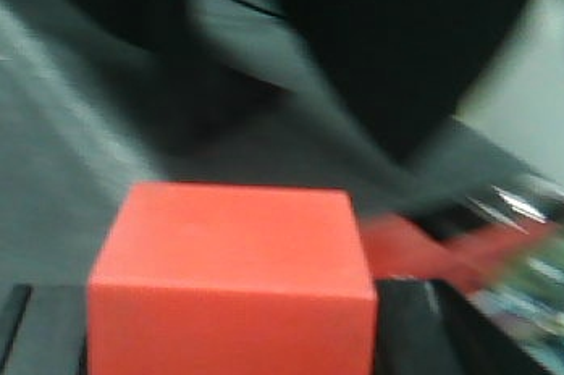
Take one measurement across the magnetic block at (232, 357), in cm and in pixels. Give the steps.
Actual span ≈ 3.2 cm
Edges: (90, 356), (371, 359)
Span in the image = √((371 - 90)² + (359 - 356)²) = 281 px
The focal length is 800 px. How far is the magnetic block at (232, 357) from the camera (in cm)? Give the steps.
Depth = focal length × actual span / span in the image = 800 × 3.2 / 281 = 9.1 cm
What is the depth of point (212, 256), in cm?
9.5
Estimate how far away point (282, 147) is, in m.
0.625
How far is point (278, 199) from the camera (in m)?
0.112
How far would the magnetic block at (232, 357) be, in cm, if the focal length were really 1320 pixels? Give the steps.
Depth = focal length × actual span / span in the image = 1320 × 3.2 / 281 = 15.0 cm
